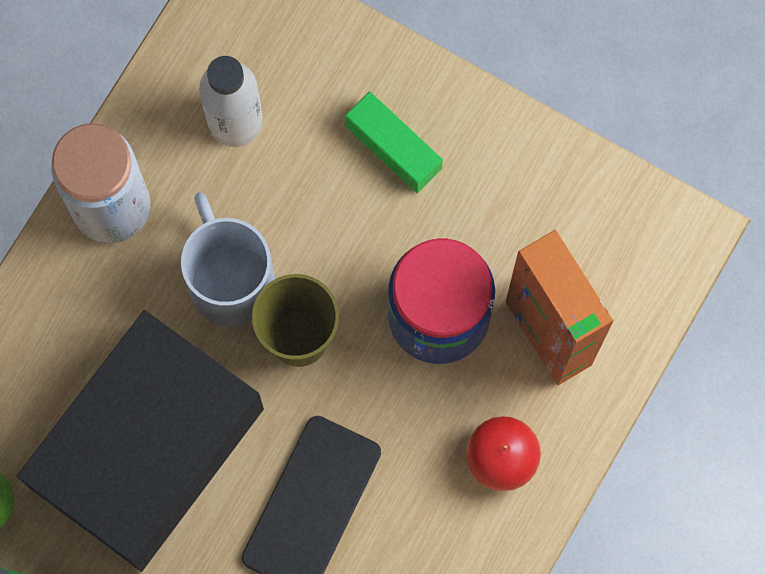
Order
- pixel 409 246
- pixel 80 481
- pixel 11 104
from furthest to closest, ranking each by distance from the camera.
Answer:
pixel 11 104
pixel 409 246
pixel 80 481

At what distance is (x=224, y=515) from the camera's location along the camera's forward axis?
2010mm

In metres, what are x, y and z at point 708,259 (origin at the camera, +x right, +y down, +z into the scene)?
(0.286, -0.024, 2.059)

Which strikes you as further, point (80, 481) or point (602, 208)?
point (602, 208)

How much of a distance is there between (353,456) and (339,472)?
0.060 ft

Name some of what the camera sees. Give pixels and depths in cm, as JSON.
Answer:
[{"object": "bottle", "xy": [231, 102], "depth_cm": 197.3}, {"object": "cup", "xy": [296, 318], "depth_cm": 204.3}]

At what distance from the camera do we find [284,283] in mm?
1971

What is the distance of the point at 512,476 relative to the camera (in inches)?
77.45

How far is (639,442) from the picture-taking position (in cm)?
294.4

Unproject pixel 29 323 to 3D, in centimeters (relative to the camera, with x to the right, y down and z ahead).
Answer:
(-30.8, 3.2, 204.6)

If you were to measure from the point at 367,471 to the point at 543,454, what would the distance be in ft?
0.501

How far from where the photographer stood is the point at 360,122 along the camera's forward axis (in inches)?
80.67

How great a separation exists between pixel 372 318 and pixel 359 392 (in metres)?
0.067

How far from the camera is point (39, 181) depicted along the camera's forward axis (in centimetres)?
301.6

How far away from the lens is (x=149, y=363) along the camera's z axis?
6.406 feet

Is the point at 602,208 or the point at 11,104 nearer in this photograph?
the point at 602,208

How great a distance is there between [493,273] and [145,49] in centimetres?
37.2

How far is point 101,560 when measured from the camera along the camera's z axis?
6.568 ft
